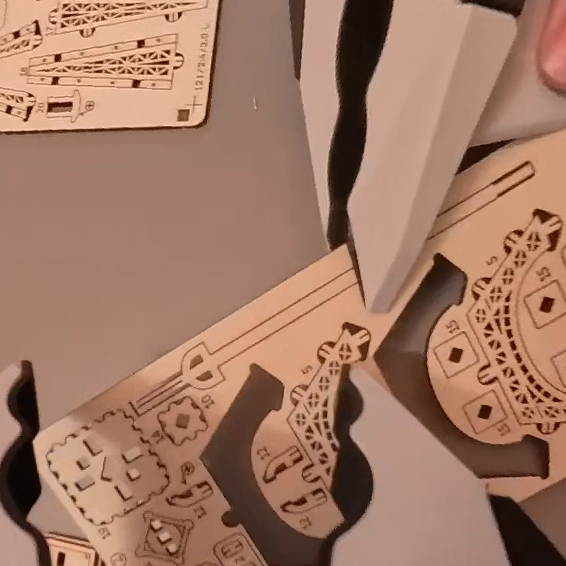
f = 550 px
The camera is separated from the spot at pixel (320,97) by 166 millimetres.
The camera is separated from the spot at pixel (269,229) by 201 millimetres.
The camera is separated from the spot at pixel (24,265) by 210 millimetres.
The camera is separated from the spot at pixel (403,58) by 137 millimetres.
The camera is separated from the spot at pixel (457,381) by 158 millimetres.
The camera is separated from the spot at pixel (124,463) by 143 millimetres.
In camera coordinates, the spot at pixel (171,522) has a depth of 145 millimetres.
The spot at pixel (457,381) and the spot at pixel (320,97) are 84 millimetres apart.
